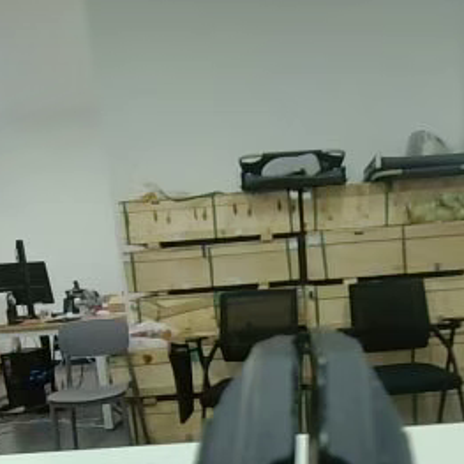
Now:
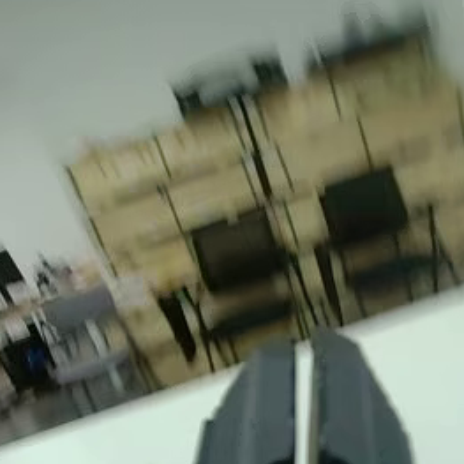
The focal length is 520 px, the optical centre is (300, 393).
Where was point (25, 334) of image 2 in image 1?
[36, 345]
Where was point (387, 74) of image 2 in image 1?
[439, 196]
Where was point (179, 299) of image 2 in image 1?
[191, 354]
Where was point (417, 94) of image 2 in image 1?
[462, 221]
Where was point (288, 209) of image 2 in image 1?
[318, 291]
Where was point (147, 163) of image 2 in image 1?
[198, 216]
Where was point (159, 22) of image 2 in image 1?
[244, 102]
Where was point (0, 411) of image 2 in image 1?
out of view
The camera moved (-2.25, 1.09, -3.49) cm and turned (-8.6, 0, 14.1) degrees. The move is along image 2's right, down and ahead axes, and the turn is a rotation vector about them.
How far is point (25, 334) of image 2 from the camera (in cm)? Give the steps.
In image 1: (36, 345)
Lens distortion: small
With the camera's turn undone = (36, 345) rotated by (8.6, 0, -14.1) degrees = (18, 333)
Shift in x = 18 - 25 = -7 px, too small to triangulate
Depth ≈ 337.5 cm
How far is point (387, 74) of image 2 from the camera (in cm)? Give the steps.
In image 1: (439, 196)
Lens distortion: small
With the camera's turn undone = (439, 196) rotated by (8.6, 0, -14.1) degrees = (383, 70)
Shift in x = 383 - 387 = -4 px, too small to triangulate
Depth ≈ 247.2 cm
